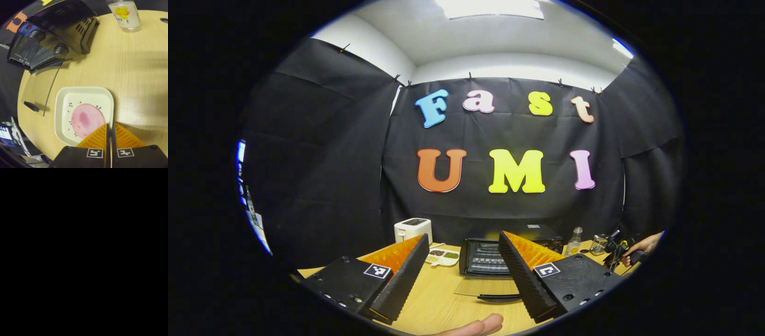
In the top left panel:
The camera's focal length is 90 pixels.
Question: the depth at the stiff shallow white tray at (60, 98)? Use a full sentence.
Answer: The camera sees the stiff shallow white tray at (60, 98) at a depth of 8.6in.

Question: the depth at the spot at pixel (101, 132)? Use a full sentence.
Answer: The camera sees the spot at pixel (101, 132) at a depth of 4.2in.

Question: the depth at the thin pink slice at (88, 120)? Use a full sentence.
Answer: The camera sees the thin pink slice at (88, 120) at a depth of 6.3in.

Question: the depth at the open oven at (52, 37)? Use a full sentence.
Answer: The camera sees the open oven at (52, 37) at a depth of 5.8in.

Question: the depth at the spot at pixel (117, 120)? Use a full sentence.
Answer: The camera sees the spot at pixel (117, 120) at a depth of 5.3in.

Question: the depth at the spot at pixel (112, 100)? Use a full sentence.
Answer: The camera sees the spot at pixel (112, 100) at a depth of 5.3in.

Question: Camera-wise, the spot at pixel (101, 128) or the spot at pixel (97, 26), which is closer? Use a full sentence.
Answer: Comparing the spot at pixel (101, 128) with the spot at pixel (97, 26), the nearer to the camera is the spot at pixel (101, 128).

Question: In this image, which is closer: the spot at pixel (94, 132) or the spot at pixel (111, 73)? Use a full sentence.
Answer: From the camera's viewpoint, the closer of the spot at pixel (94, 132) and the spot at pixel (111, 73) is the spot at pixel (94, 132).

